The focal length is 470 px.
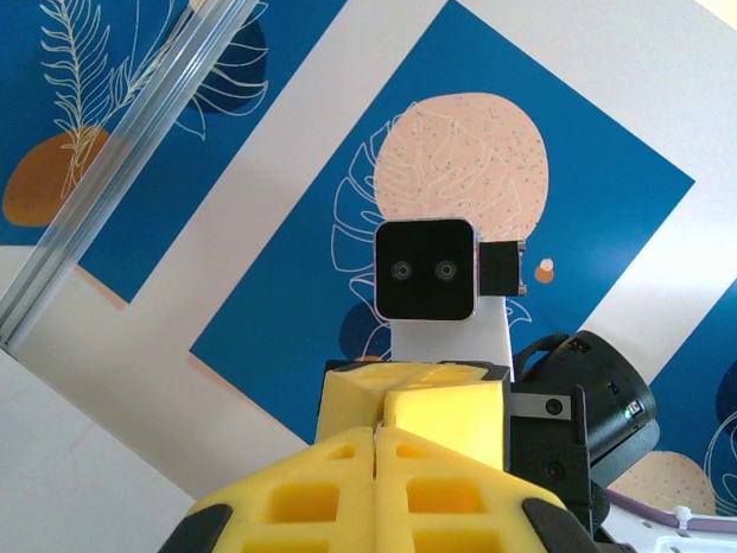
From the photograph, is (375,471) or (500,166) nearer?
(375,471)

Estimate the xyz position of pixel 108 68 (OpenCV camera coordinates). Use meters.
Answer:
(-0.310, -0.248, 0.552)

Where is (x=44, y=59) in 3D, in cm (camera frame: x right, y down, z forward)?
(-33.2, -22.2, 47.5)

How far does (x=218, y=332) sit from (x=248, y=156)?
0.839ft

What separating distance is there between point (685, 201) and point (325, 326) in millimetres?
521

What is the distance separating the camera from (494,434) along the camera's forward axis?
0.117 m

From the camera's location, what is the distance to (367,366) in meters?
0.158

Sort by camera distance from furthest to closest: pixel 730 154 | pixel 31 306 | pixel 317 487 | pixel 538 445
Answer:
1. pixel 31 306
2. pixel 730 154
3. pixel 538 445
4. pixel 317 487

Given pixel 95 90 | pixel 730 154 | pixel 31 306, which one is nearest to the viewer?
pixel 95 90

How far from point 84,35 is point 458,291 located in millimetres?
527

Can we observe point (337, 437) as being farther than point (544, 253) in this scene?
No

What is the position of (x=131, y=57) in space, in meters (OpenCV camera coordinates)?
(-0.293, -0.270, 0.572)

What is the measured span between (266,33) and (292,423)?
55.2 centimetres

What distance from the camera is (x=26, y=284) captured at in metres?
0.660

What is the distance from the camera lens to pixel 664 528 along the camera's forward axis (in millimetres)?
291

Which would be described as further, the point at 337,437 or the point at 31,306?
the point at 31,306

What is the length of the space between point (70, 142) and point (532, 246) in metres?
0.613

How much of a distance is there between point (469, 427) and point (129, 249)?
2.226ft

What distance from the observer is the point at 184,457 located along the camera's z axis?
0.682 meters

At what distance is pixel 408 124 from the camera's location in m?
0.644

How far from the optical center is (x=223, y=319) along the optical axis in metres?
0.671

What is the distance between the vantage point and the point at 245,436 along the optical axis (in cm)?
67.5

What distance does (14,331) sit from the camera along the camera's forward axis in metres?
0.675
